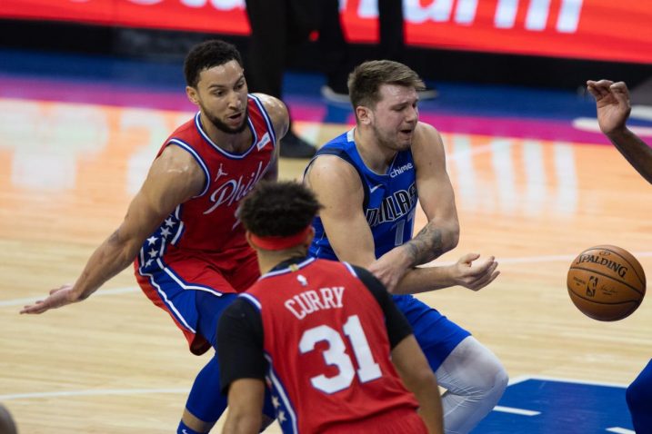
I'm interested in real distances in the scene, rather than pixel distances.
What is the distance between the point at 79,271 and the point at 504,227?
397cm

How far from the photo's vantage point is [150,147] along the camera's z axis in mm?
24641

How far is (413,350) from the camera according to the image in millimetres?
8234

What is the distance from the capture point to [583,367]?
13812 millimetres

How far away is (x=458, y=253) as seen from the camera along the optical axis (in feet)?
59.3

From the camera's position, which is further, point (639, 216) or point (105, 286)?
point (639, 216)

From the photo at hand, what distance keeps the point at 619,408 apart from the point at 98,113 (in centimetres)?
1605

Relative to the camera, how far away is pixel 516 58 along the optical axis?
31375 mm

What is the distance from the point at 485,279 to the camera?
9.70 meters

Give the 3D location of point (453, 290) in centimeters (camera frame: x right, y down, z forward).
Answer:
(80, 46, 1677)

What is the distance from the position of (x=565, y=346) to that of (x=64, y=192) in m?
7.70

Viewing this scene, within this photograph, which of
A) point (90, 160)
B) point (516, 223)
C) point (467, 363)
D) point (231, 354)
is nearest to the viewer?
point (231, 354)

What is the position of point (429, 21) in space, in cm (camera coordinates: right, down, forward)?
(121, -229, 3109)

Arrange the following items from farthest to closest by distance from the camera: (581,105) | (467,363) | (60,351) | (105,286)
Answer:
(581,105) → (105,286) → (60,351) → (467,363)

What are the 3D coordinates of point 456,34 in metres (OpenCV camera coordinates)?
(1.52, -2.12, 31.02)

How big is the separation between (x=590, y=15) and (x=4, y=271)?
1422 centimetres

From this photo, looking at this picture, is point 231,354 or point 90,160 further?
point 90,160

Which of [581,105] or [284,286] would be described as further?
[581,105]

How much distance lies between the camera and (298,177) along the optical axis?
2177 cm

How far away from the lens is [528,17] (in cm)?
3037

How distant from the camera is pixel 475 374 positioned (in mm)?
10461

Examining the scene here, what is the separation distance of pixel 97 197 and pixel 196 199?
10.1 metres

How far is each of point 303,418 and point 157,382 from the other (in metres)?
5.53
